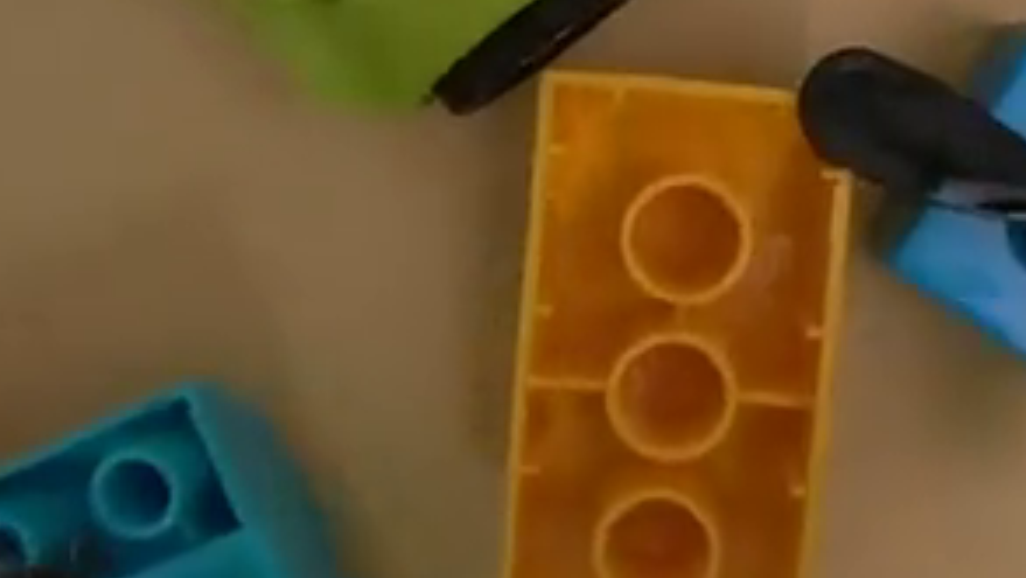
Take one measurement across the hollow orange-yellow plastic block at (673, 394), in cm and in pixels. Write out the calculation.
Real size ≈ 3.2 cm
Opposite edges: (514, 380), (825, 408)
Size in the image = sqrt((825 - 514)^2 + (408 - 380)^2) = 312 px
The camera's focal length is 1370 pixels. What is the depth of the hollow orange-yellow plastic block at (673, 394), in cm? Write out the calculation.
Depth = focal length * real size / size in the image = 1370 * 3.2 / 312 = 14.1 cm
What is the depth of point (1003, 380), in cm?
16.6
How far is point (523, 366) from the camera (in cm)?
14.1
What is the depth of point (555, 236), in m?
0.14
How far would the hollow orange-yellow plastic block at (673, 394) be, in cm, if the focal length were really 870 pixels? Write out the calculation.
Depth = focal length * real size / size in the image = 870 * 3.2 / 312 = 8.9 cm
